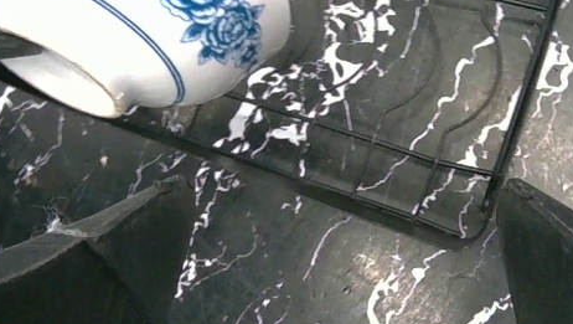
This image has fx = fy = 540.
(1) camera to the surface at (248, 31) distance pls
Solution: I'd say 18.6 centimetres.
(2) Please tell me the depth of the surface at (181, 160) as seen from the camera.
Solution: It's roughly 35.8 centimetres from the lens.
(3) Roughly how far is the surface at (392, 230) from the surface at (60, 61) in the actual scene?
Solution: Around 19.4 centimetres.
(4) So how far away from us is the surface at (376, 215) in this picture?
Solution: Roughly 30.7 centimetres.
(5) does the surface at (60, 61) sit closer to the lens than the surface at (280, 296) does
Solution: Yep.
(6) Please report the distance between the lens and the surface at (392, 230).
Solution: I'd say 30.4 centimetres.
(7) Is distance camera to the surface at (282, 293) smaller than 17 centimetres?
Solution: Nope.
